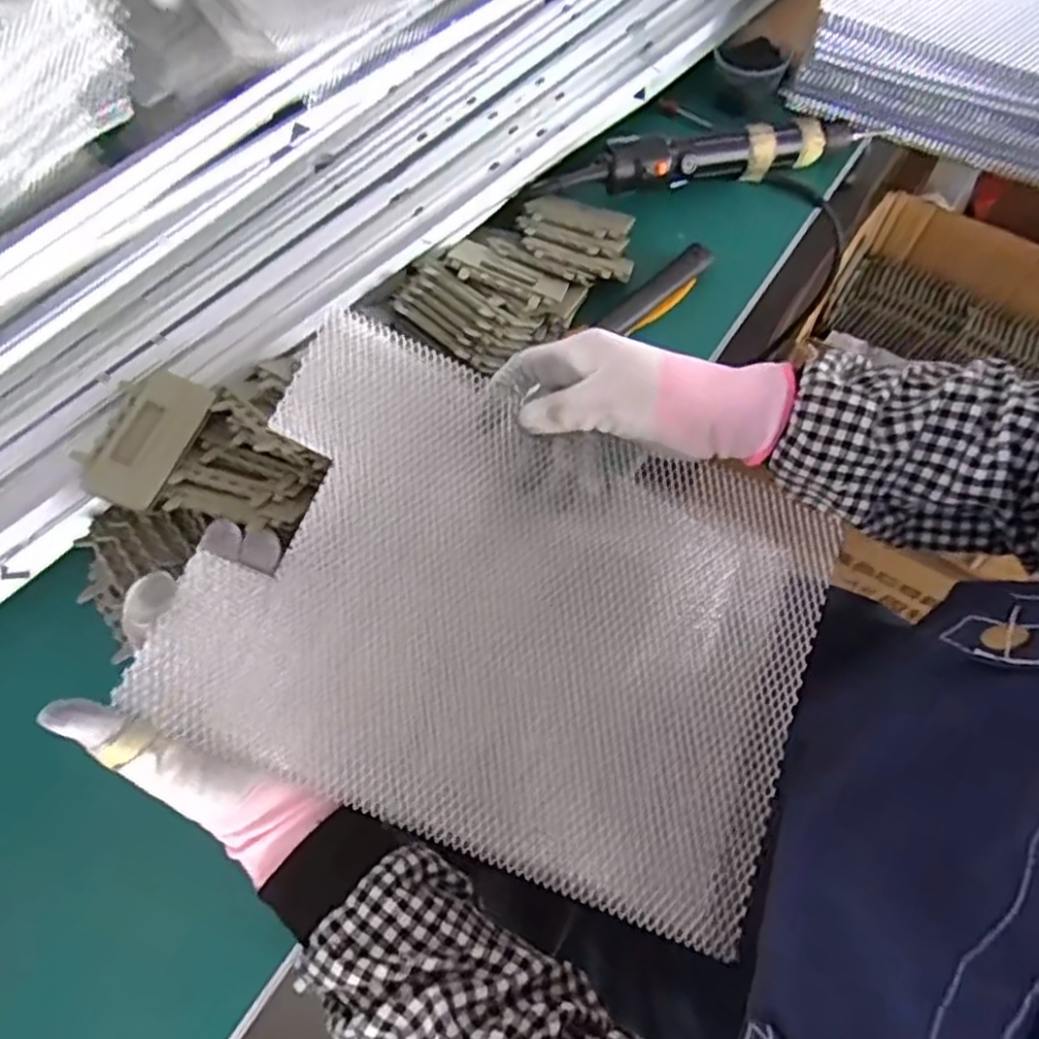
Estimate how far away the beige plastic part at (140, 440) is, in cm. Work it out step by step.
Edges: (183, 378), (105, 501)
Actual span parallel to the image plane ≈ 8.9 cm
Span in the image = √((183 − 105)² + (501 − 378)²) = 146 px
Focal length ≈ 730 px
Distance from the camera = focal length × actual span ÷ span in the image = 730 × 8.9 ÷ 146 = 44.5 cm
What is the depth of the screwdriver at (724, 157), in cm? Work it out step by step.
Edges: (555, 177), (872, 138)
Actual span parallel to the image plane ≈ 25.9 cm
Span in the image = √((872 − 555)² + (177 − 138)²) = 319 px
Distance from the camera = focal length × actual span ÷ span in the image = 730 × 25.9 ÷ 319 = 59.3 cm
